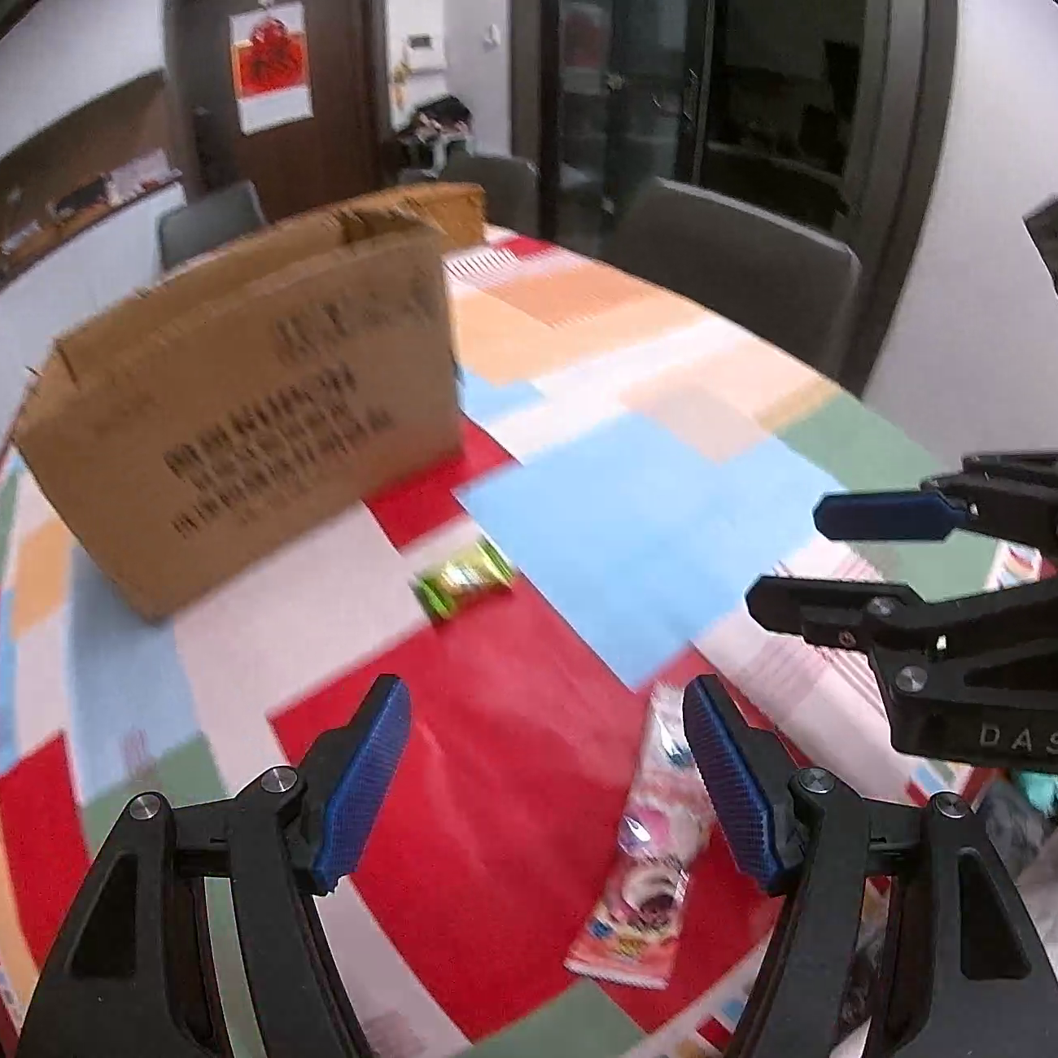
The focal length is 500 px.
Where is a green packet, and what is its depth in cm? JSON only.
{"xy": [478, 570], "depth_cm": 24.9}
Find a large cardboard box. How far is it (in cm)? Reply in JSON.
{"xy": [274, 383], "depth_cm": 19.9}
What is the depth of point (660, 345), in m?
0.422
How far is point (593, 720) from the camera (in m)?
0.212
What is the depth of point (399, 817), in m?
0.183
